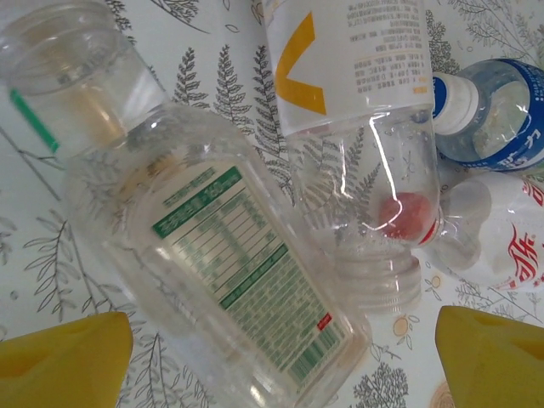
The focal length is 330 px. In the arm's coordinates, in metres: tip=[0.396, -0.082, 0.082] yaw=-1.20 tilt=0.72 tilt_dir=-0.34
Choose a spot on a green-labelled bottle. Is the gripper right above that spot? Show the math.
Green-labelled bottle: pixel (230, 256)
Where the gripper would land: (271, 320)
Error right in the image ≈ -0.013 m
Error up in the image ≈ 0.020 m
Image right, in the arm's axes = (cos(yaw), sin(yaw)) = (cos(-1.20), sin(-1.20)) = (0.362, -0.932)
Image up, in the arm's axes = (-sin(yaw), cos(yaw)) = (0.932, 0.362)
Move = error right × image right + error up × image up = -0.013 × (0.362, -0.932) + 0.020 × (0.932, 0.362) = (0.014, 0.019) m
Target = tip + move = (0.396, -0.082) + (0.014, 0.019) = (0.410, -0.063) m
Length of the move = √(0.014² + 0.019²) = 0.024 m
Lined up (within 0.02 m)? 0.024 ≥ 0.02, so no
